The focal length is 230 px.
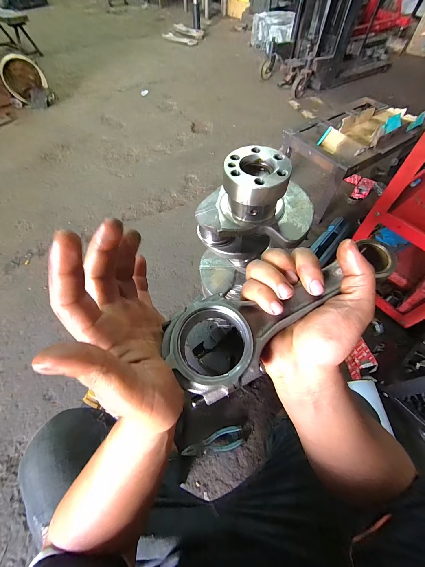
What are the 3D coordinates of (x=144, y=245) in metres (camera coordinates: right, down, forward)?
(-0.335, -0.185, 1.149)

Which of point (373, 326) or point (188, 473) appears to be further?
point (373, 326)

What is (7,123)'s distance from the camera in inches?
73.78

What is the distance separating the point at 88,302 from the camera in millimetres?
157

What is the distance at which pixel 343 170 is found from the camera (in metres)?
0.94

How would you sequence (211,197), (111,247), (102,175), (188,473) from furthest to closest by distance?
(102,175), (188,473), (211,197), (111,247)

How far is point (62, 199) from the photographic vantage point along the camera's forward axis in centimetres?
134.6

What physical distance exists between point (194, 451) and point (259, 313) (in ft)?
2.32

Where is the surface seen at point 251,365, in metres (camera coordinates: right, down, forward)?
(0.030, 0.063, 0.181)

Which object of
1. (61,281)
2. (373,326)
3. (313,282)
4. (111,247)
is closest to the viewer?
(61,281)

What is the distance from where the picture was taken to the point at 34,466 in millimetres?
340

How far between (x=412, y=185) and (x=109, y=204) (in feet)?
4.55

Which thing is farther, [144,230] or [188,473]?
[144,230]

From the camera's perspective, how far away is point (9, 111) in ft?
6.35

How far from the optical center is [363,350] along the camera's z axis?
2.754 feet

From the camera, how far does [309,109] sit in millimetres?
1825

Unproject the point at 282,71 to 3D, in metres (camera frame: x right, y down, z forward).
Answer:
(0.624, -1.886, 2.076)

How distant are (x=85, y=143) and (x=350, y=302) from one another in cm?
208.8

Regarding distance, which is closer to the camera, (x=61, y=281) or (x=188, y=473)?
(x=61, y=281)

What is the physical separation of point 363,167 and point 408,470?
1.12 meters

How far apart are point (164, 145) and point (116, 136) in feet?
1.31

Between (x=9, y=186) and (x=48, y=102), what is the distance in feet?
3.44

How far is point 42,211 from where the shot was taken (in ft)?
4.46
